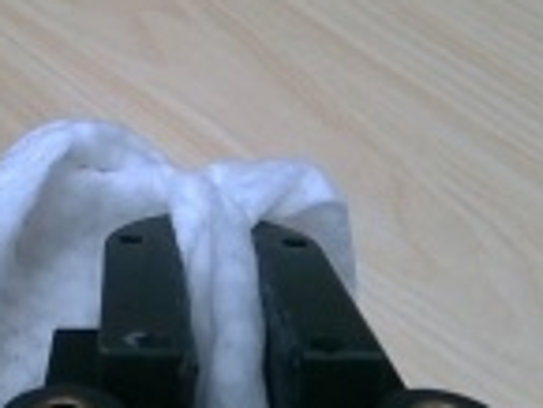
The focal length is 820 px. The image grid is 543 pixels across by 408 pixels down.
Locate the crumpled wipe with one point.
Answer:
[24, 263]

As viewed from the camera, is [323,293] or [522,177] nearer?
[323,293]

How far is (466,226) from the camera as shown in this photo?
0.225 meters

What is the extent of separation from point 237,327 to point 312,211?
0.035 m

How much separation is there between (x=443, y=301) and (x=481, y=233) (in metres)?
0.026

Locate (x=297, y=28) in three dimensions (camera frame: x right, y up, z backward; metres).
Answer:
(0.007, 0.057, -0.271)

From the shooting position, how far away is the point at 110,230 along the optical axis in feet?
0.307

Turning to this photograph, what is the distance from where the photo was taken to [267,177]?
11.8 cm

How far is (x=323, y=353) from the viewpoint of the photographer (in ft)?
0.243

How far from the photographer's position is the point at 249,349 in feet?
0.288

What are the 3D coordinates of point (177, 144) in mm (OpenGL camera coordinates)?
(-27, 17, -228)

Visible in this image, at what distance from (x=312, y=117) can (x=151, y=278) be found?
0.545ft

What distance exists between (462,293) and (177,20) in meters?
0.125

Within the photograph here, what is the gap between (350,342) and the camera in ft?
0.249

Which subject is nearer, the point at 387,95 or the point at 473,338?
the point at 473,338

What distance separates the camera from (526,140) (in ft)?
0.824

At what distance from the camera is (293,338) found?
76 millimetres

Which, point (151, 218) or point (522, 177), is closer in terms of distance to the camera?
point (151, 218)
